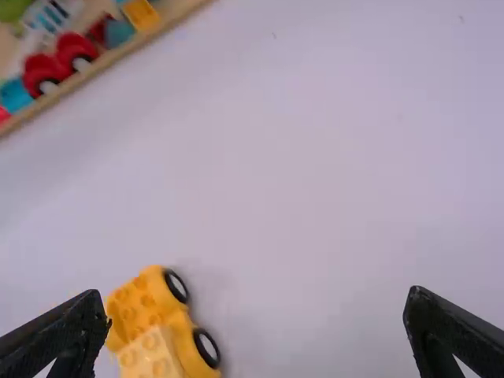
If the centre marker had to be moved to sit on the orange-yellow vehicle at (156, 342), should the marker go right or left? left
If I flick the orange-yellow vehicle at (156, 342) sideways toward whichever left-or-right border of the image is closest, does it go right or left? left
Moving the yellow block at (140, 13) which way, right or left, would make it more off-centre in the picture? left
If you covered the half of the photo that doesn't show the yellow block at (140, 13), which half would stay visible, left or right? left
